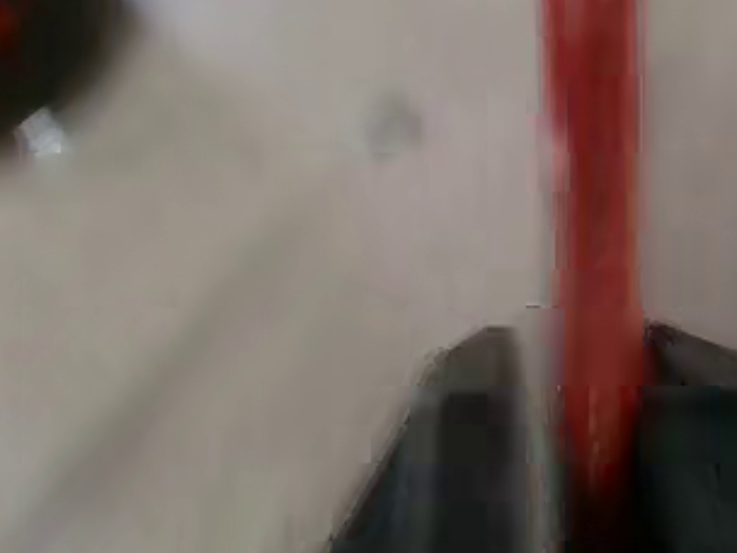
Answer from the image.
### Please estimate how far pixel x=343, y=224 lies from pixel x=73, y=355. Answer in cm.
4.5 centimetres

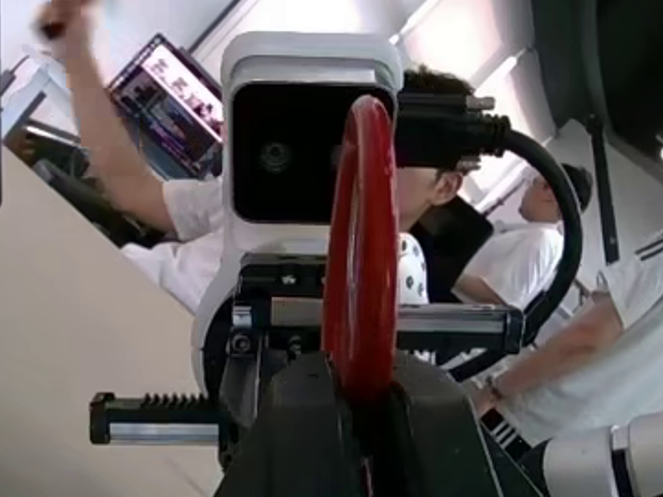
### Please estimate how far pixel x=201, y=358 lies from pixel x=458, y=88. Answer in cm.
10.2 centimetres

